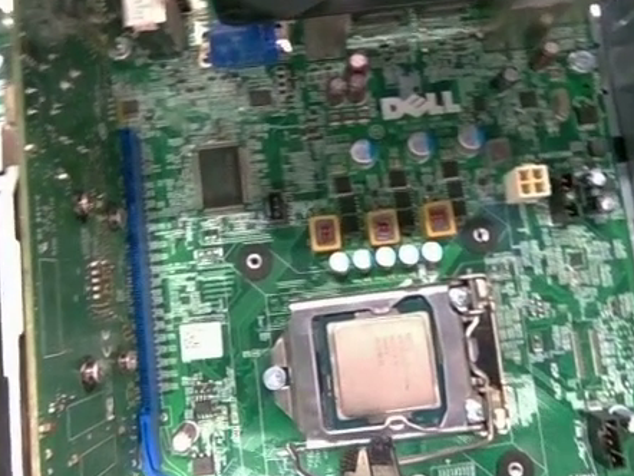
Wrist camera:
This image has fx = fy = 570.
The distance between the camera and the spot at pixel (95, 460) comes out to 0.14m.
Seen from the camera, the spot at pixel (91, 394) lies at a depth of 0.14m.
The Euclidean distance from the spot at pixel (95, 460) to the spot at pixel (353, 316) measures 0.08m.
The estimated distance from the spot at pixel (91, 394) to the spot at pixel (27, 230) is 0.04m.
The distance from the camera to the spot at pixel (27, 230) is 0.12m.
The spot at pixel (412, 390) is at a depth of 0.18m.
